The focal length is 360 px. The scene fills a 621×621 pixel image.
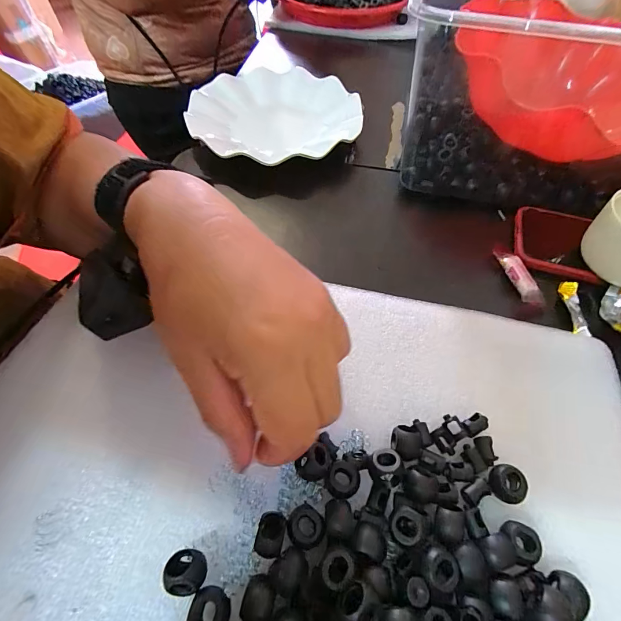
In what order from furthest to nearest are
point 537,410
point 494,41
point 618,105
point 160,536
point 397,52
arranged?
point 397,52 → point 618,105 → point 494,41 → point 537,410 → point 160,536

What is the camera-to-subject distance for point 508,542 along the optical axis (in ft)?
0.549

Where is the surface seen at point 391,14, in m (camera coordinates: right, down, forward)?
(0.123, -0.451, 0.514)

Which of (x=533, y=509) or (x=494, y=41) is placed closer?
(x=533, y=509)

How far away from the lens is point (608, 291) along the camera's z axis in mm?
268

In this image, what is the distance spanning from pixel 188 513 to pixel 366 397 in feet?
0.362

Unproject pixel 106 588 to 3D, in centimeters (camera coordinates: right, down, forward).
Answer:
(-9.2, 12.6, 17.3)

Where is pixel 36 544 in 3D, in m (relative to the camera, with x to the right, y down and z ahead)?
(-0.128, 0.109, 0.179)

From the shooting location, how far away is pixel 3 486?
193 millimetres

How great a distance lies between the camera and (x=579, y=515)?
186mm

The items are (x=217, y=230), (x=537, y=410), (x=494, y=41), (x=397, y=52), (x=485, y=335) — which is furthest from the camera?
(x=397, y=52)

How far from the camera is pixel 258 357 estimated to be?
136 millimetres

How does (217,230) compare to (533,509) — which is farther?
(533,509)

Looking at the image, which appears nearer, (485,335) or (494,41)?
(485,335)

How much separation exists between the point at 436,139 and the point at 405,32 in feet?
1.008

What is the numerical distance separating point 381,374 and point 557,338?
4.95 inches

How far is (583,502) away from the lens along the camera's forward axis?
0.189m

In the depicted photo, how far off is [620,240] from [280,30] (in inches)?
22.24

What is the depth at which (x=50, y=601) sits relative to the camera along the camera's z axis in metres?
0.171

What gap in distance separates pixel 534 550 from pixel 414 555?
55 mm

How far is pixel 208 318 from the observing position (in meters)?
0.143

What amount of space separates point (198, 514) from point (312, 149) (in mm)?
312

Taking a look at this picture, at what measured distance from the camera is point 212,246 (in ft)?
0.500
